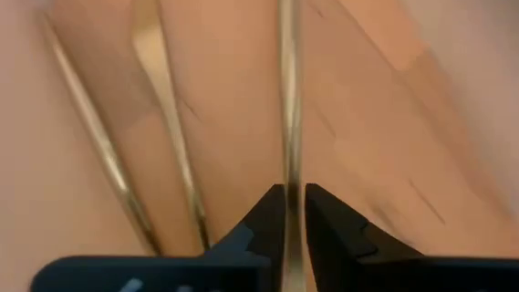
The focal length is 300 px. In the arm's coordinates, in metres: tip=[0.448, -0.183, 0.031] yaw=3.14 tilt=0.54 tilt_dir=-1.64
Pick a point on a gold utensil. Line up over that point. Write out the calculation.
Gold utensil: at (288, 89)
Going straight down, the gripper lands at: (286, 198)
Offset right in the picture ≈ 0.001 m
Offset up in the picture ≈ 0.051 m
Picture right, in the arm's axes = (cos(yaw), sin(yaw)) = (cos(3.14), sin(3.14)) = (-1.000, 0.002)
Picture up, in the arm's axes = (-sin(yaw), cos(yaw)) = (-0.002, -1.000)
Move = offset right · picture right + offset up · picture up = 0.001 · (-1.000, 0.002) + 0.051 · (-0.002, -1.000) = (-0.001, -0.051) m
Goal = tip + move = (0.448, -0.183) + (-0.001, -0.051) = (0.447, -0.234) m
Distance to move = √((-0.001)² + (-0.051)²) = 0.051 m
Lined up to begin with (within 0.02 m)? 0.051 ≥ 0.02, so no
